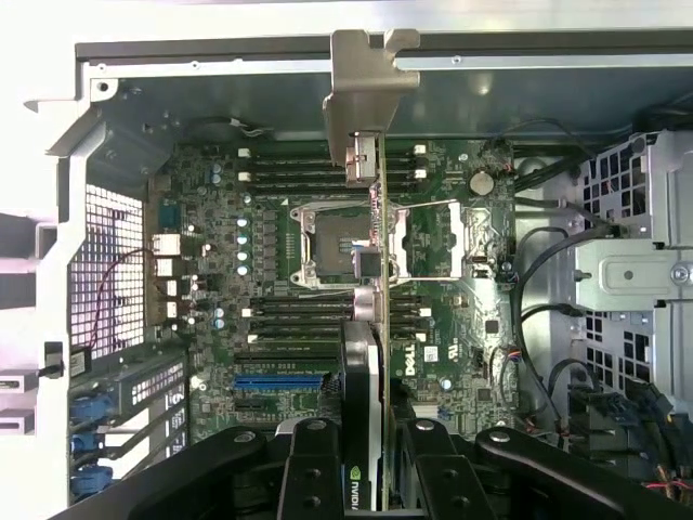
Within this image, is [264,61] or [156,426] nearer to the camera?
[264,61]

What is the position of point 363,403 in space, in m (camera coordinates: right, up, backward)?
(0.005, -0.043, -0.132)

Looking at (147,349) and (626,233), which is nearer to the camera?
(626,233)

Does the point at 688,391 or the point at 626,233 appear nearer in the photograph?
the point at 688,391

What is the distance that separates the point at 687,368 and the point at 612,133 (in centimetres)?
19.5

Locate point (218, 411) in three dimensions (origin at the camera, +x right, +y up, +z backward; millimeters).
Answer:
(-111, -127, -370)

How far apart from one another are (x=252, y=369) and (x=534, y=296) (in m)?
0.255

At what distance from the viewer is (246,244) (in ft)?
1.213

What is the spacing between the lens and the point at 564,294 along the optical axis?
37.7 cm

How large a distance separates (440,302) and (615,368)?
0.143 meters

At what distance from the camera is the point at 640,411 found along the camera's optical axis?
0.276 m

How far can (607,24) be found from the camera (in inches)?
8.84

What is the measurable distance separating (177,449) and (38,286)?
189mm

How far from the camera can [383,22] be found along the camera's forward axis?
0.228m

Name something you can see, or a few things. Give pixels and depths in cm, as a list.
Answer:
- gpu (374,326): 15.0 cm
- motherboard (272,272): 36.4 cm
- CPU socket (330,244): 36.8 cm

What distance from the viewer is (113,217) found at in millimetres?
293

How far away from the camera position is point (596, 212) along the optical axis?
0.354m

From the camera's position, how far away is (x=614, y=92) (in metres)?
0.269
